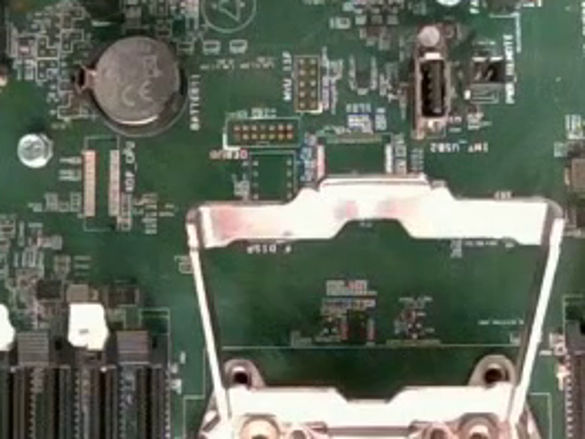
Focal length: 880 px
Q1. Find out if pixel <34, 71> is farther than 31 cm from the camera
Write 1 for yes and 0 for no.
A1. 0

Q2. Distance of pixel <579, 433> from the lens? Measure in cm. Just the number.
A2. 18.4

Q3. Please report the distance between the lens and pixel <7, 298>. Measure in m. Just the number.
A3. 0.197

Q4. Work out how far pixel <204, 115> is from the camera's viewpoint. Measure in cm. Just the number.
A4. 20.0

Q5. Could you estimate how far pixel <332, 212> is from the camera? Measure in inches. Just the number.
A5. 5.6

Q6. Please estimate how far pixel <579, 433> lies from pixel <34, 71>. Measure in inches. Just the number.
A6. 5.7

